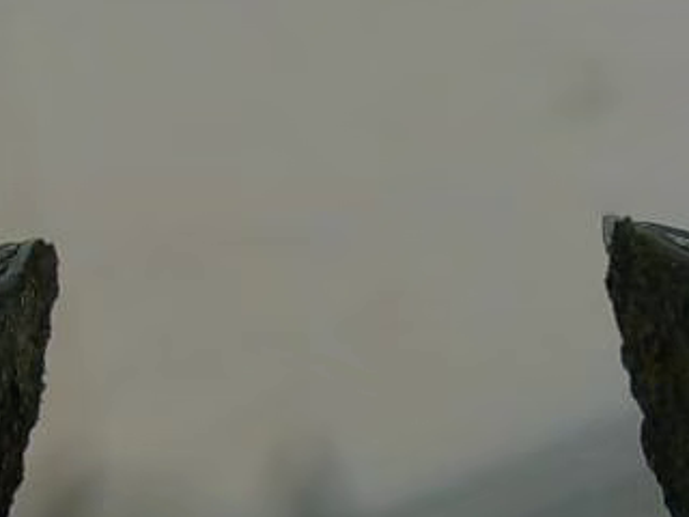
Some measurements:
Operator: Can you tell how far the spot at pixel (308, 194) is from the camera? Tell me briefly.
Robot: The camera sees the spot at pixel (308, 194) at a depth of 12.8 inches.
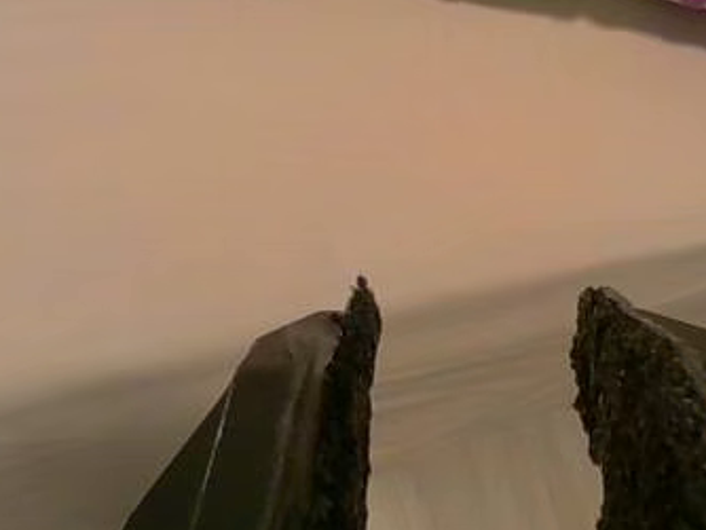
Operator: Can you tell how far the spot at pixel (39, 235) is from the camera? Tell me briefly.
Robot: The camera sees the spot at pixel (39, 235) at a depth of 11.4 inches.
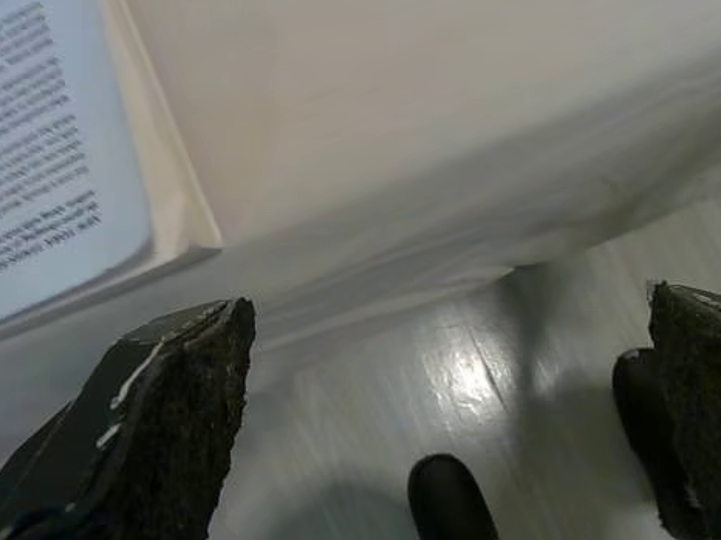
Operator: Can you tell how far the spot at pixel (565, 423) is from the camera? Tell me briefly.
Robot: The camera sees the spot at pixel (565, 423) at a depth of 25.3 inches.
